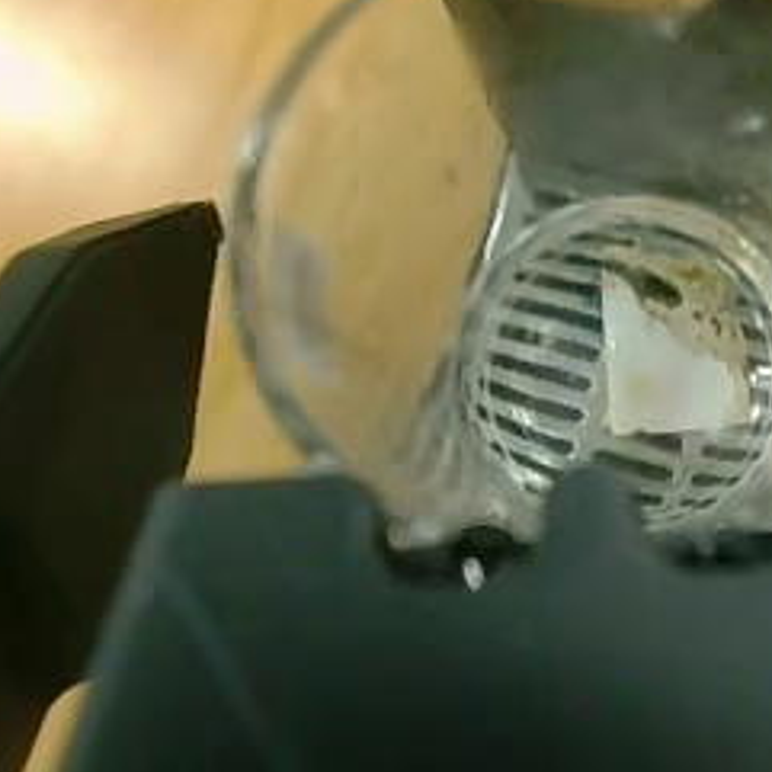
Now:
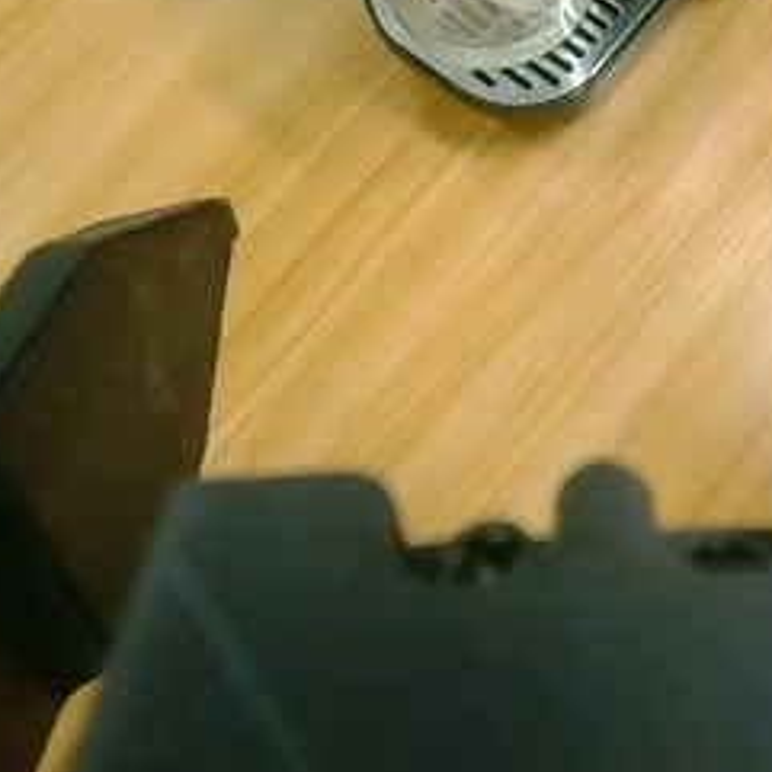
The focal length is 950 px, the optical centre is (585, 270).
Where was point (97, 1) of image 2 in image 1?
hidden
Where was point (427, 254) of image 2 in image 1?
out of view
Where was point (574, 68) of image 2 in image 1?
out of view
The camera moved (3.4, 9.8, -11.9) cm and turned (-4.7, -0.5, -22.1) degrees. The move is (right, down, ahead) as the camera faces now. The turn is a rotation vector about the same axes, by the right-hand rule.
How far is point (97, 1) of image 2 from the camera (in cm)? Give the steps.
Match in image 1: hidden, so can't triangulate
Depth by eye ≈ 31.9 cm
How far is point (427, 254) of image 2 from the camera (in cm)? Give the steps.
Match in image 1: out of view, so can't triangulate
Depth by eye ≈ 29.4 cm
